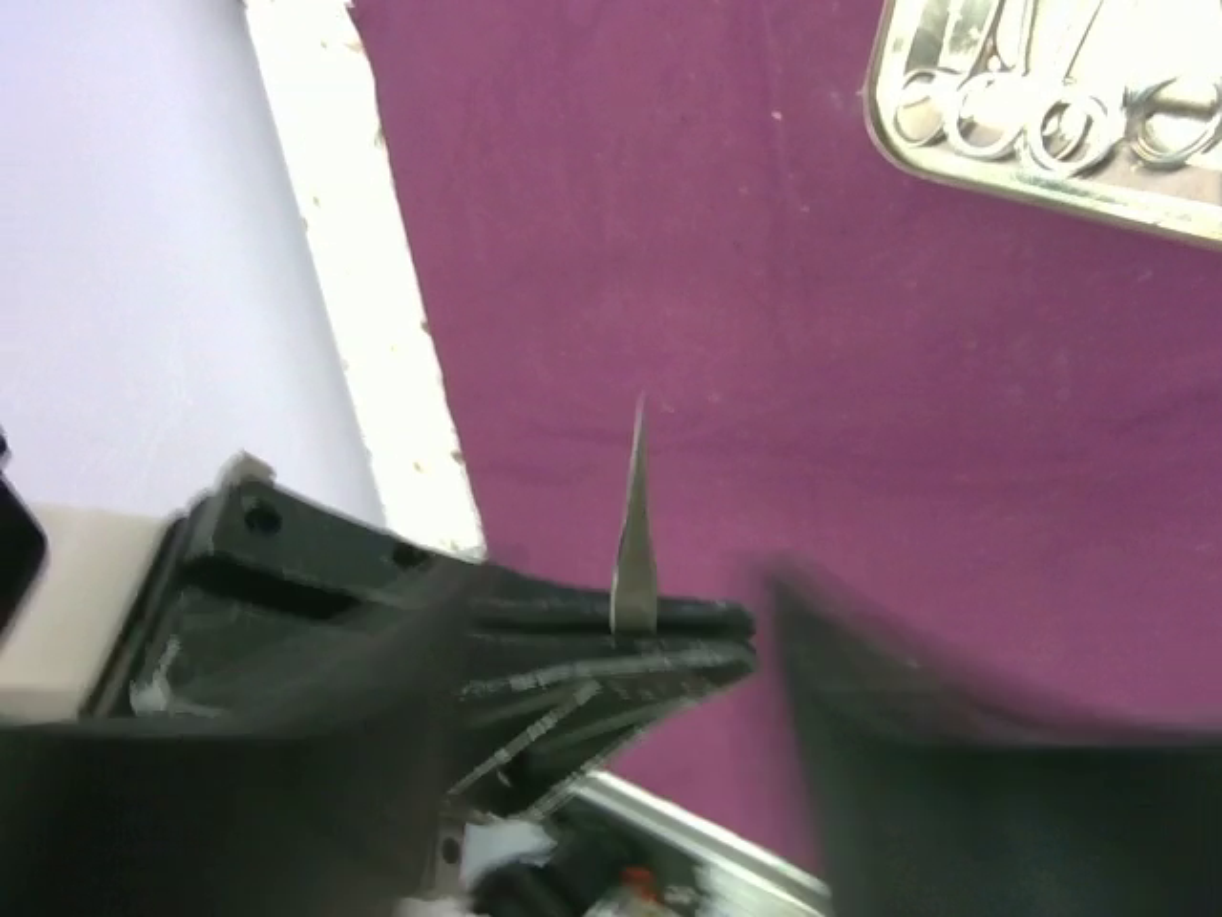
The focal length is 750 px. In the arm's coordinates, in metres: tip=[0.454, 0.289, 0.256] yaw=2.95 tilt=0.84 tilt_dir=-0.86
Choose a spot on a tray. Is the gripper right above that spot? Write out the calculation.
Tray: pixel (1142, 81)
Going straight down, the gripper lands at: (996, 349)
Error right in the picture ≈ 0.033 m
Error up in the picture ≈ 0.098 m
Picture right, in the arm's axes = (cos(yaw), sin(yaw)) = (cos(2.95), sin(2.95)) = (-0.982, 0.190)
Picture up, in the arm's axes = (-sin(yaw), cos(yaw)) = (-0.190, -0.982)
Move = error right · picture right + error up · picture up = 0.033 · (-0.982, 0.190) + 0.098 · (-0.190, -0.982) = (-0.051, -0.090) m
New position = tip + move = (0.454, 0.289) + (-0.051, -0.090) = (0.403, 0.199) m
Length of the move = √((-0.051)² + (-0.090)²) = 0.103 m
Lined up (within 0.02 m)? 0.103 ≥ 0.02, so no
